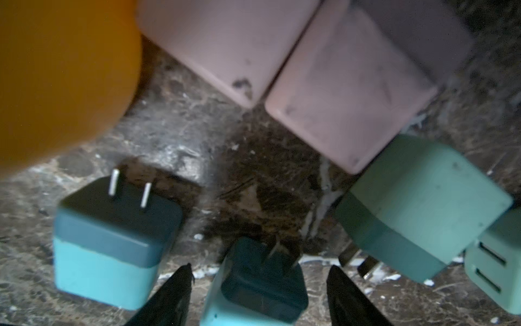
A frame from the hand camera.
Report the depth value at the light blue plug at column 254, row 288. -> 3.2 inches
